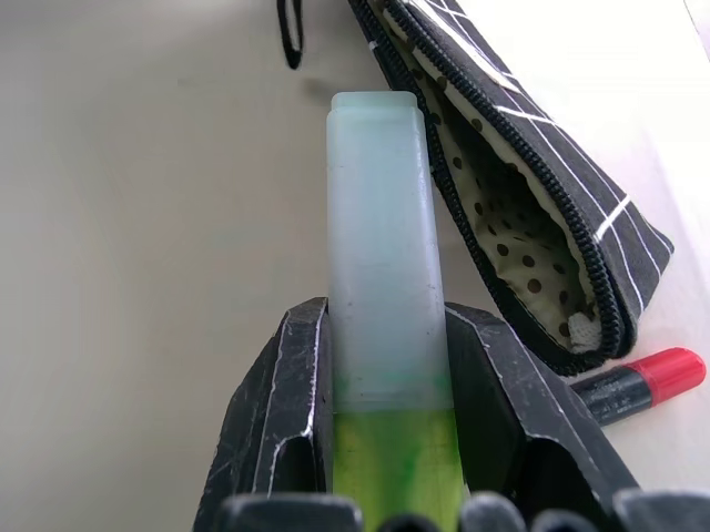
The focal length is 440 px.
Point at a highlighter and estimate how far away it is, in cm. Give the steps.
Pixel: (377, 267)
Endpoints: (328, 313), (444, 311)
Span in the image = sqrt((444 - 328)**2 + (313 - 311)**2) = 116 px
True span ~ 2.3 cm
Depth = focal length * true span / span in the image = 440 * 2.3 / 116 = 8.7 cm
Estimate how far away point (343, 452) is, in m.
0.079
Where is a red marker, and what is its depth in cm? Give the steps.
Pixel: (643, 382)
Endpoints: (632, 362), (650, 407)
Span in the image = sqrt((650 - 632)**2 + (407 - 362)**2) = 48 px
True span ~ 1.8 cm
Depth = focal length * true span / span in the image = 440 * 1.8 / 48 = 16.5 cm
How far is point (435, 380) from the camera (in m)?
0.083
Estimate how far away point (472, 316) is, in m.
0.084
